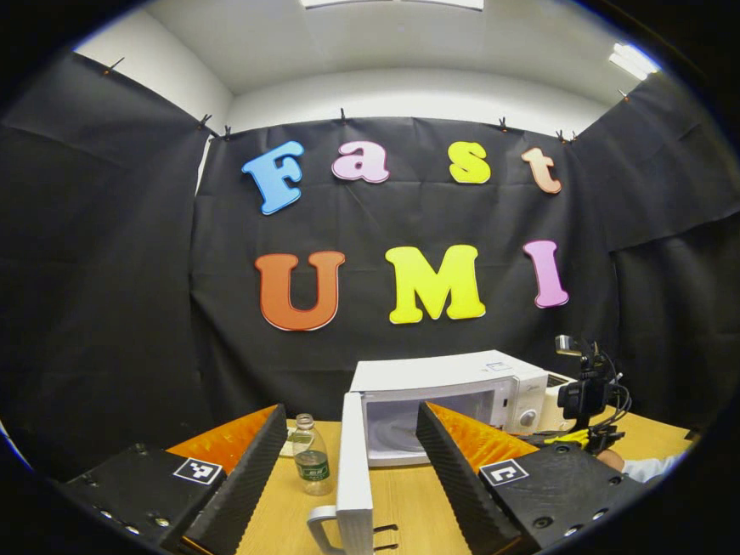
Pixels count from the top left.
| straight-line distance the surface at (575, 294) to the surface at (379, 137) | 1.079 m |
| the surface at (214, 379) depth | 0.766 m |
| the surface at (147, 163) depth from viewpoint | 0.591 m |
| the surface at (389, 376) range from camera | 0.538 m |
| depth reading for the surface at (379, 137) | 1.003 m |
| range to the surface at (575, 294) | 0.850 m |
